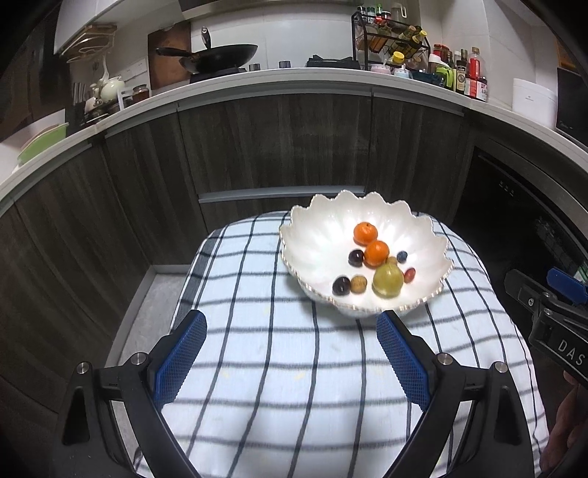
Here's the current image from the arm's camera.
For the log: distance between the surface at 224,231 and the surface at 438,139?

72.2 centimetres

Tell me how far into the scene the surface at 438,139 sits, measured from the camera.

56.8 centimetres

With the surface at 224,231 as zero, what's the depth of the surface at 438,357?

-40.0 centimetres

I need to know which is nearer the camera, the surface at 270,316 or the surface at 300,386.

the surface at 300,386

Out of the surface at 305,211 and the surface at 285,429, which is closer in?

the surface at 285,429

